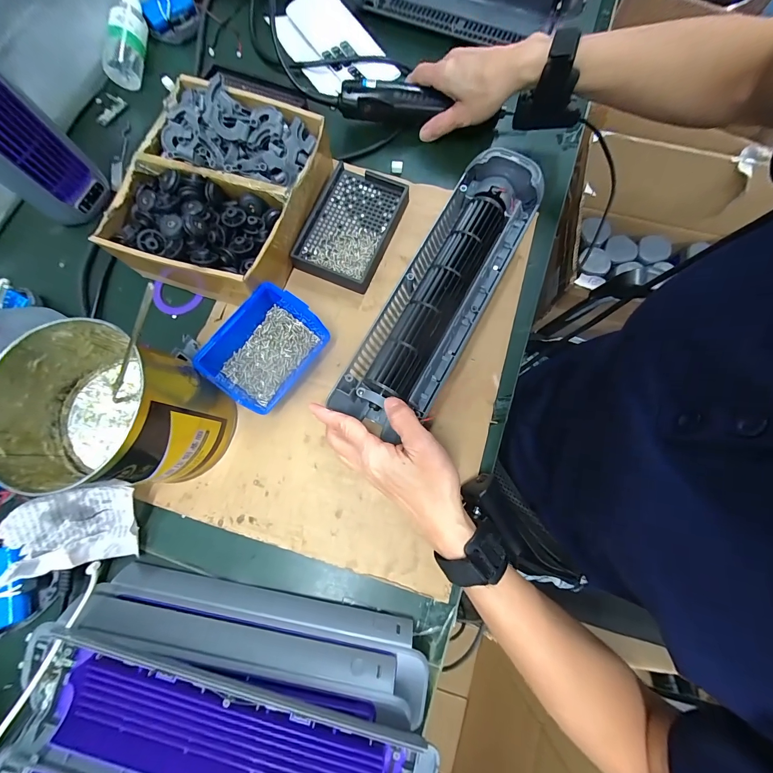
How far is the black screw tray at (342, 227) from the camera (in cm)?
38.5
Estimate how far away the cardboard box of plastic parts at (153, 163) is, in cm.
36.0
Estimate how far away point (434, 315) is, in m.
0.301
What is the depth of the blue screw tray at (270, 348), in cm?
33.6
